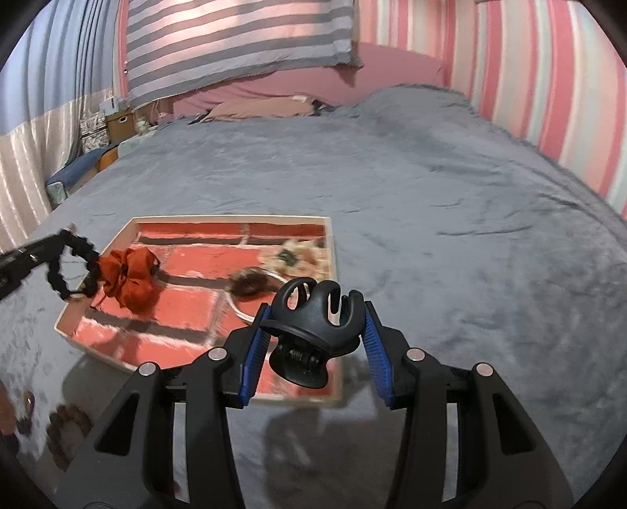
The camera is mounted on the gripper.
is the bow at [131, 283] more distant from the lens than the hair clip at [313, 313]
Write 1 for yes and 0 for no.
1
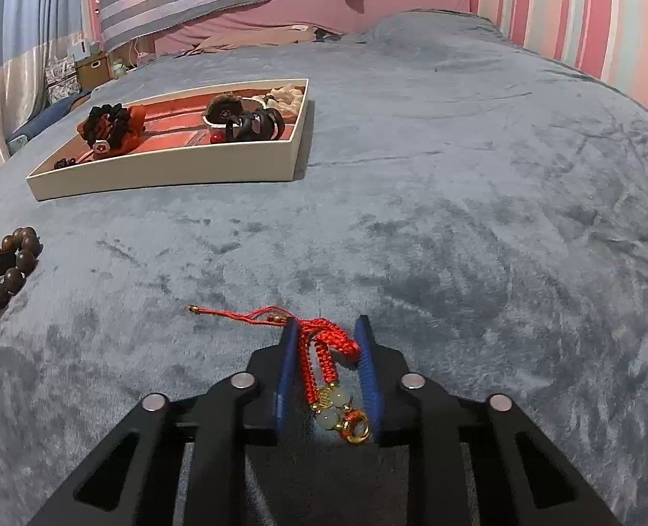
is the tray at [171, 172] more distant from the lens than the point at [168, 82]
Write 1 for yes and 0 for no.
0
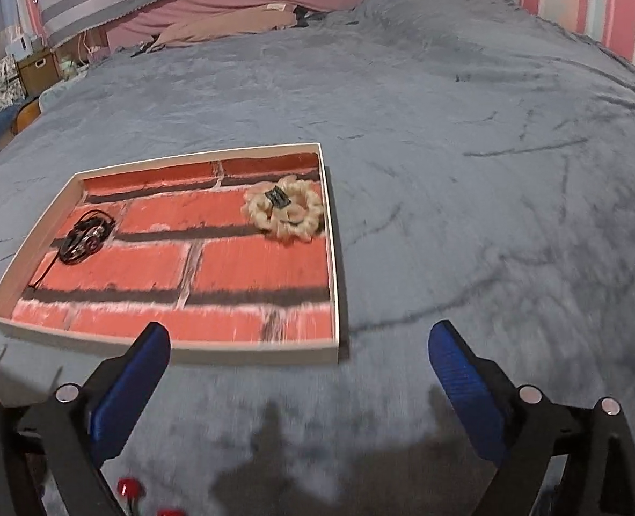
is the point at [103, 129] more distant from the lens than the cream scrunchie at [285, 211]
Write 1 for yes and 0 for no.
1
